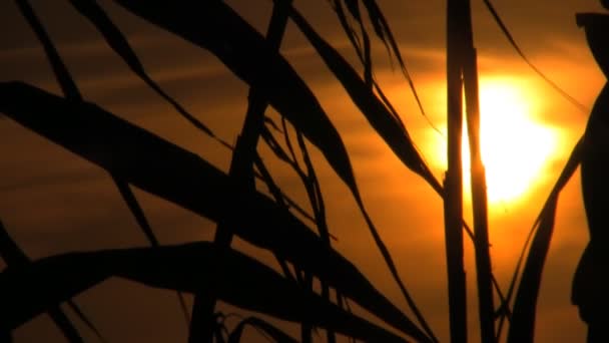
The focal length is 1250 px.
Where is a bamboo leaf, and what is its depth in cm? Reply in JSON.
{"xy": [369, 104], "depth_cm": 157.9}
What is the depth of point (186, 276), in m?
1.26
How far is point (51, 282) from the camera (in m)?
1.21
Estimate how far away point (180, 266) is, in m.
1.26
